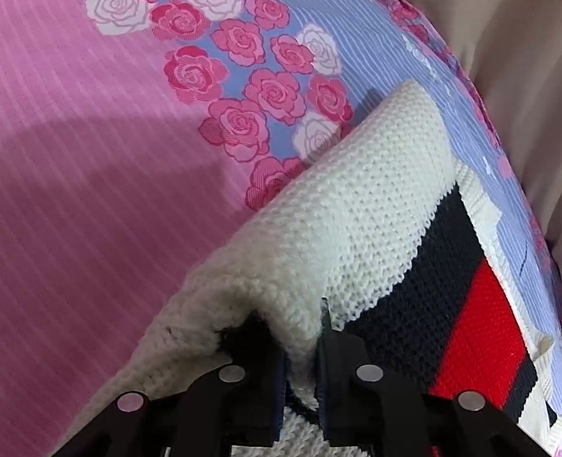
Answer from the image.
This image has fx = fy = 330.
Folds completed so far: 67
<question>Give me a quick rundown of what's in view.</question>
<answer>A white knitted item with black and red sections is bunched up on a pink and blue cloth printed with roses. The black gripper fingers are at the bottom of the frame, right up against the knit. Some plain greyish fabric shows in the top right corner.</answer>
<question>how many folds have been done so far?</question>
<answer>67 folds have been completed so far.</answer>
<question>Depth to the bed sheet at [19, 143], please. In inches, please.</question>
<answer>3.4 in</answer>
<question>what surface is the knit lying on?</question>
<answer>It's on a pink cloth with a blue, rose-printed border.</answer>
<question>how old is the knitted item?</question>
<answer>Can't tell from the photo.</answer>
